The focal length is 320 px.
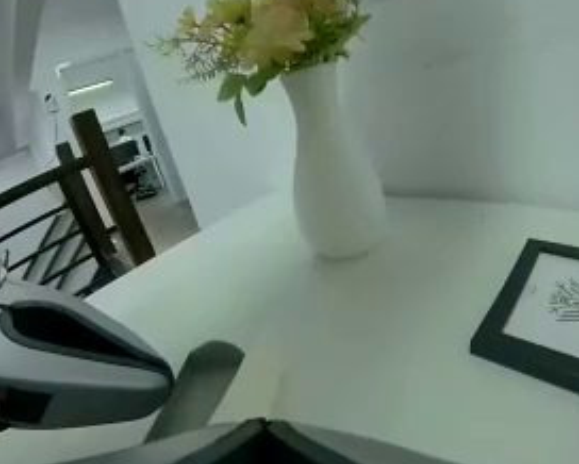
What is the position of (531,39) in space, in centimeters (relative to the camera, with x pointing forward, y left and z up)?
(28.7, -26.4, 21.5)

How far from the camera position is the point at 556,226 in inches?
11.72

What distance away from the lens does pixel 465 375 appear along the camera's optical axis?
0.597 feet

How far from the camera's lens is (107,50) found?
3.625 meters

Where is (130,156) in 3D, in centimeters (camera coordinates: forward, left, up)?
(474.8, 249.1, 124.2)

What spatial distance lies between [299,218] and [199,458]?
305mm

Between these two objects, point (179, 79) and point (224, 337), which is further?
point (179, 79)

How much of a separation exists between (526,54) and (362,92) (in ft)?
0.739

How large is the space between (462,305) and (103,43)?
4.811 m

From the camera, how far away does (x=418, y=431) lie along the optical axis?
158mm

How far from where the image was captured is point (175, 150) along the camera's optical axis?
92.1cm

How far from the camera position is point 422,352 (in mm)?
210

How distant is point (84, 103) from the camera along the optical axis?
373.4 centimetres

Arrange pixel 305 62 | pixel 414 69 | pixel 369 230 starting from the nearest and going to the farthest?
pixel 305 62 < pixel 369 230 < pixel 414 69

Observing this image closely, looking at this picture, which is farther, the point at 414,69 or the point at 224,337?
the point at 414,69

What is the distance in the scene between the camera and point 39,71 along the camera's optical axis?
10.044 ft

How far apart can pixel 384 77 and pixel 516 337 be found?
1.233ft

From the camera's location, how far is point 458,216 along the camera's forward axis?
377mm

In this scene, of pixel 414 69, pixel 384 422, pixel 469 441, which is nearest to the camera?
pixel 469 441

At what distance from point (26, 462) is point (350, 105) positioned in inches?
22.96

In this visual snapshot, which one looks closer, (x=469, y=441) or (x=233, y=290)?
(x=469, y=441)

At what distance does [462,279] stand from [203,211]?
0.820 meters

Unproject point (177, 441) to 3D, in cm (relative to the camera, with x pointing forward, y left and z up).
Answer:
(8.0, 3.3, -6.2)
